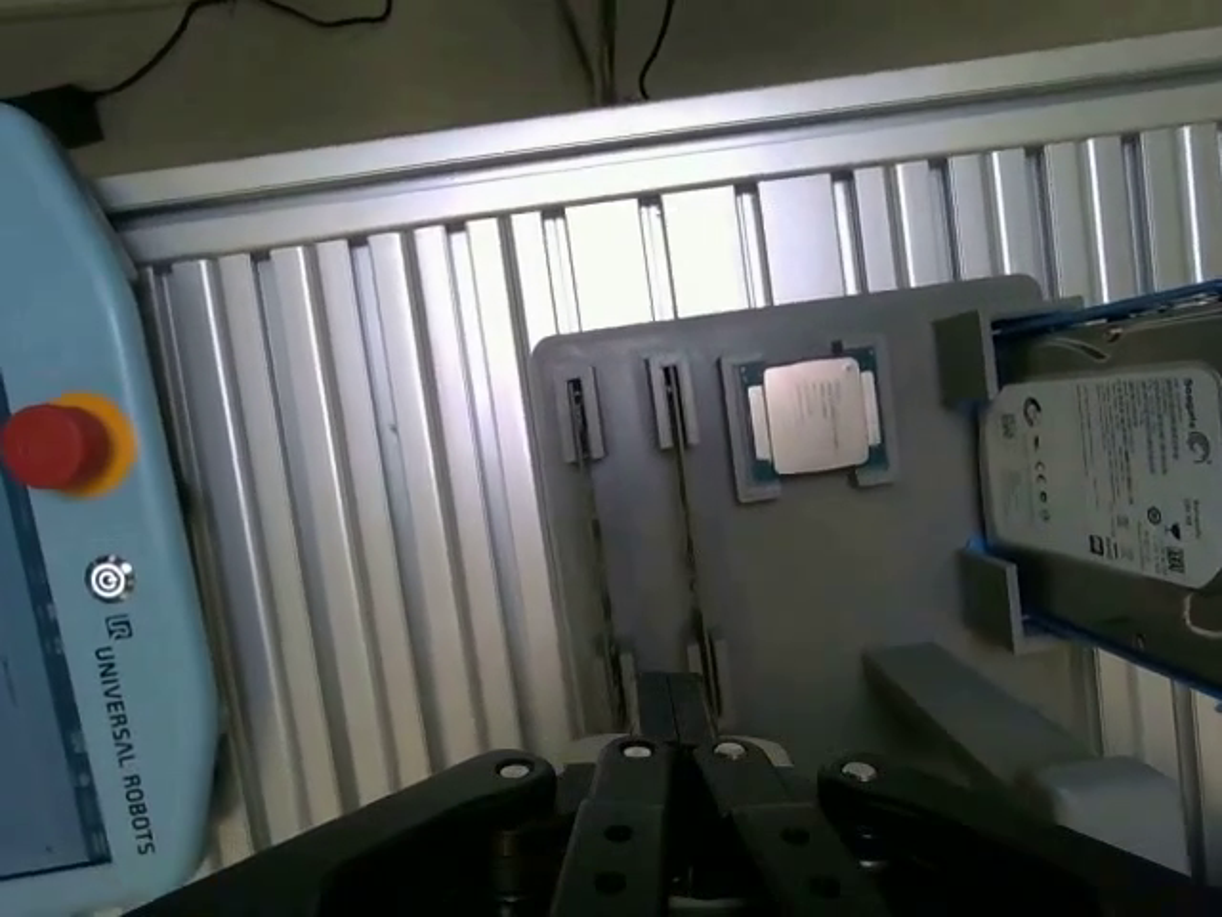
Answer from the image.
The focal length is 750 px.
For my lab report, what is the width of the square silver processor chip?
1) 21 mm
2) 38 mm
2) 38 mm
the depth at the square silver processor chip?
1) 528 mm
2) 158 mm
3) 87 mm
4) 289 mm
4) 289 mm
